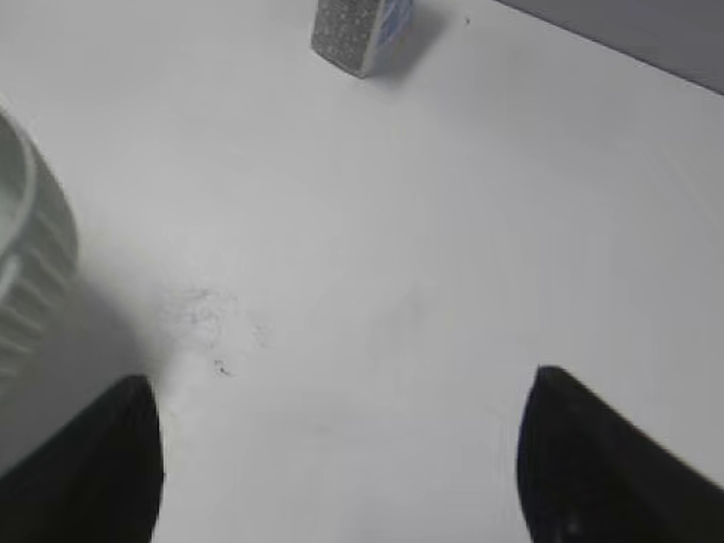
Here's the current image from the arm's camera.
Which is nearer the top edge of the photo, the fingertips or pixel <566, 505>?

The fingertips are nearer the top of the photo than pixel <566, 505>.

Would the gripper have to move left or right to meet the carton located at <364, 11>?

Confirmed: right.

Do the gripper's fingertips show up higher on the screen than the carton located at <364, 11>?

No.

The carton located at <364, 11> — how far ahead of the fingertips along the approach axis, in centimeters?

I'd say 31.7 centimeters.

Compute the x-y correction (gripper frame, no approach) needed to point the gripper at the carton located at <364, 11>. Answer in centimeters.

It's 1.7 centimeters to the right and 4.2 centimeters up in the gripper's frame.

